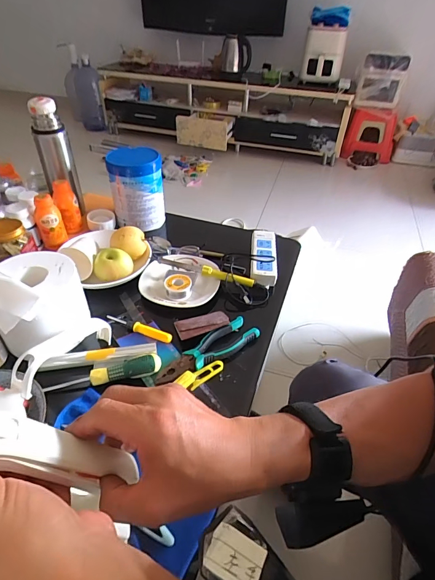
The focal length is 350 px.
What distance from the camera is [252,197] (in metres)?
2.201

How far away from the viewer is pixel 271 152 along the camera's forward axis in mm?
2116

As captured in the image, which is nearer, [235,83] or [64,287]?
[64,287]

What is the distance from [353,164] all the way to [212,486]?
2.278 metres

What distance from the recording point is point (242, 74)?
205.0 cm

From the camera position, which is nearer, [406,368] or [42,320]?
[42,320]

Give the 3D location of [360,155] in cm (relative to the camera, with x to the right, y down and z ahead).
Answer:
(89.2, -84.2, 216.0)

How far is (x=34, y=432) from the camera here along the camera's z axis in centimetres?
23.4

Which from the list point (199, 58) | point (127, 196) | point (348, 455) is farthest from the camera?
point (199, 58)

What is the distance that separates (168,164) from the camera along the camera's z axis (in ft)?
6.529

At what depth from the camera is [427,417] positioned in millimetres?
302

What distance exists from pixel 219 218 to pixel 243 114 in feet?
2.149

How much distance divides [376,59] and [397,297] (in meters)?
1.532

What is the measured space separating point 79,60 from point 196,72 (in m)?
0.715

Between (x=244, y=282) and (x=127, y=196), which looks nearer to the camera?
(x=244, y=282)

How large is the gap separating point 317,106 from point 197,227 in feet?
5.763

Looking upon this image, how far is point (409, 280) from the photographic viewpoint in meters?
0.954

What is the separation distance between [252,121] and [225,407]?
2.062 meters

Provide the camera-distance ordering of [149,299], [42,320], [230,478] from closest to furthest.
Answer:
[230,478]
[42,320]
[149,299]

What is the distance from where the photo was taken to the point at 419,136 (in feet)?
6.676

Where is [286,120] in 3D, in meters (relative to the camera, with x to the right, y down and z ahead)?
(0.436, -1.072, 2.182)

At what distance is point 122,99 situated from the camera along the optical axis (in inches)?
85.50

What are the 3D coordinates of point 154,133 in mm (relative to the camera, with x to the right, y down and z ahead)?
(-414, -1027, 2273)
